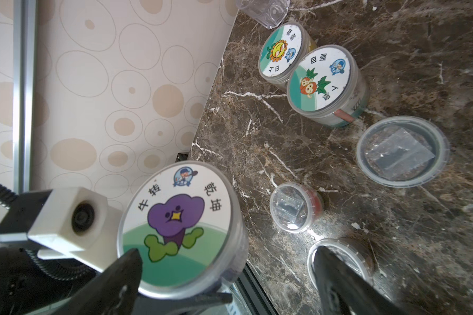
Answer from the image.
the tall purple-flower jar seen at (176, 226) approach depth from the fingertips ... 3.2 cm
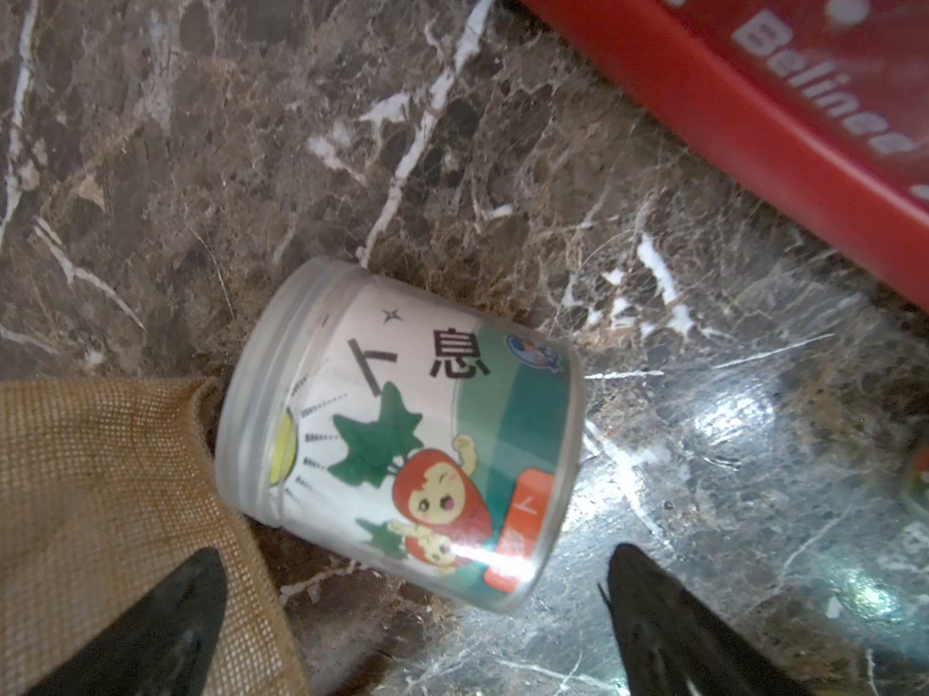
the strawberry-label jar seen at (403, 432) approach depth from the fingertips ... 1.5 cm
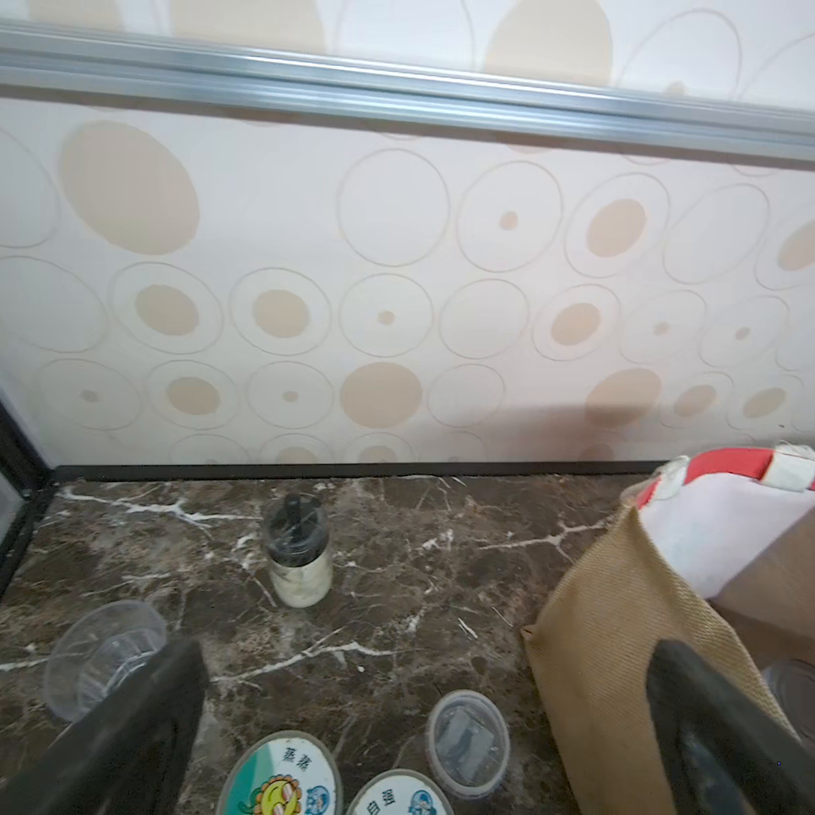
the canvas bag seen at (591, 668) approach depth from the fingertips ... 17.7 cm
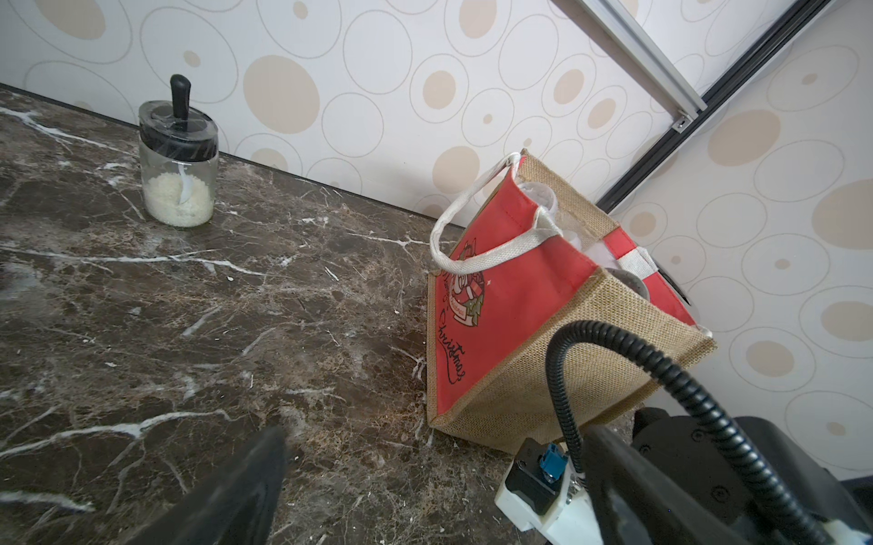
the bag seen at (590, 358) approach depth from the fingertips ... 15.3 cm
